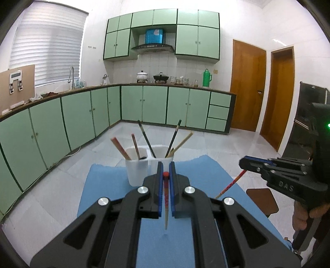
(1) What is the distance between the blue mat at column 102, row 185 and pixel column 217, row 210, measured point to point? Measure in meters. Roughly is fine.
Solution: 0.42 m
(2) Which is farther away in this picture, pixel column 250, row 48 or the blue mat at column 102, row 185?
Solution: Pixel column 250, row 48
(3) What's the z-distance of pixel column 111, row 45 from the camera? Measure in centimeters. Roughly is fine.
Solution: 197 cm
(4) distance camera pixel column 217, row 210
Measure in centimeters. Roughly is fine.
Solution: 6 cm
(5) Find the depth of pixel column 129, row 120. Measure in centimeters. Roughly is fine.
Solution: 249 cm
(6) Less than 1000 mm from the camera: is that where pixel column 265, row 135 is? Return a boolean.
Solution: False
